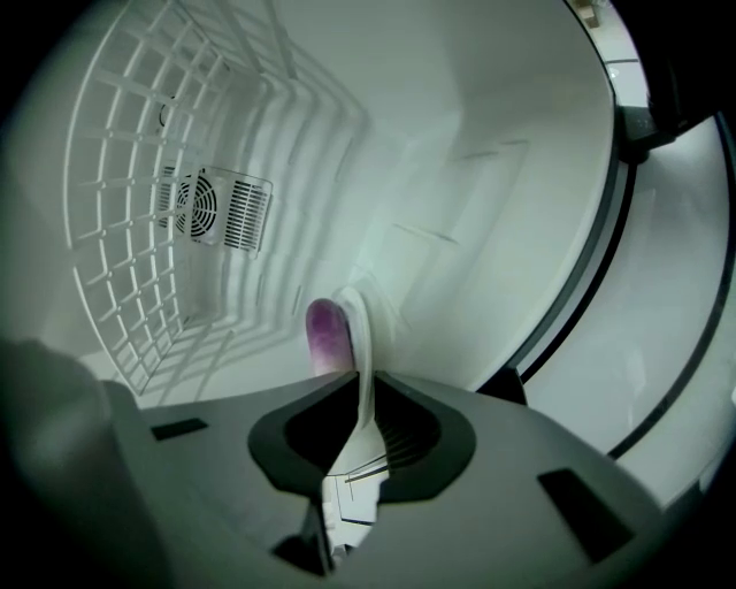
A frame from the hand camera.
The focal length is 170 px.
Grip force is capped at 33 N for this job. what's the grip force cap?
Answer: 33 N
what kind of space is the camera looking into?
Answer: It's looking into a white, ribbed plastic compartment.
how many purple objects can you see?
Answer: There is one purple object in view.
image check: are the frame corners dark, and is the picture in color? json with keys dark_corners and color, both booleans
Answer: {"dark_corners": true, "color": true}
Let me know the depth of the spot at pixel x=223, y=376. Give it in mm. Digits only.
Answer: 175
Okay, the spot at pixel x=266, y=183 versus the spot at pixel x=271, y=353: which one's closer to the camera?
Answer: spot at pixel x=266, y=183
